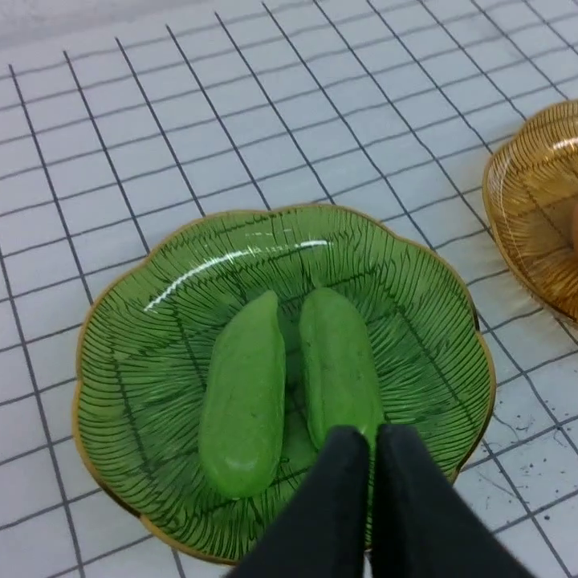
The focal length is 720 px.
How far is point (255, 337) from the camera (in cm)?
42.5
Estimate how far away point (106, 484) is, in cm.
38.3
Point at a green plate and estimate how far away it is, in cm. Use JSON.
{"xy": [293, 250], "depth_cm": 48.8}
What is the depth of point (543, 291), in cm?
50.1
